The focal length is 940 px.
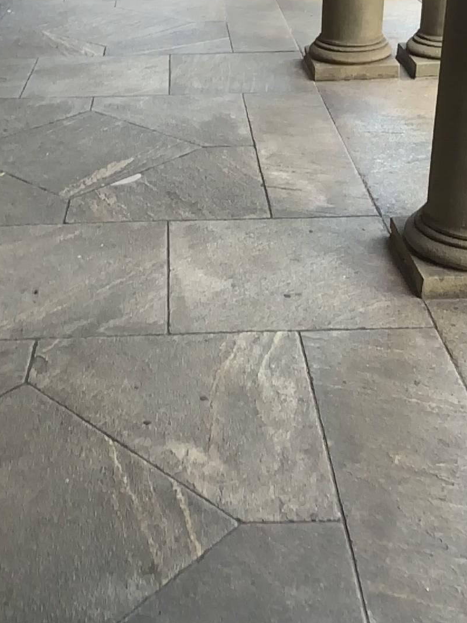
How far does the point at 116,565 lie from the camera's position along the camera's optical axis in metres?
2.53

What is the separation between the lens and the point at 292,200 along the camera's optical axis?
15.0ft

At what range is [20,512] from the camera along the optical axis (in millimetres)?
2690

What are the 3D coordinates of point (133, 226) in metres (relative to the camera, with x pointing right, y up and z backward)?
(-0.46, 0.39, -4.32)

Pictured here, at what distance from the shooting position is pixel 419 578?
8.24 feet

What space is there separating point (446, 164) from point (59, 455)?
1.83 metres

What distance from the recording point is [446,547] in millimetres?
2602

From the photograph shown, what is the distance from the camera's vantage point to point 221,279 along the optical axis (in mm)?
3886

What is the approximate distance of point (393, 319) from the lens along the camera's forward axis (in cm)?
362

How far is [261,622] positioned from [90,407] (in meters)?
1.02

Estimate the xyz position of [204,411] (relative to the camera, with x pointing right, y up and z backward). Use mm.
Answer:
(-96, -323, -3111)

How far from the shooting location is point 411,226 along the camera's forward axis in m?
3.79

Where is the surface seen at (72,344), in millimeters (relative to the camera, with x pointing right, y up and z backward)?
(-590, -123, -3445)

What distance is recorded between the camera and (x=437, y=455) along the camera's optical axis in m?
2.93
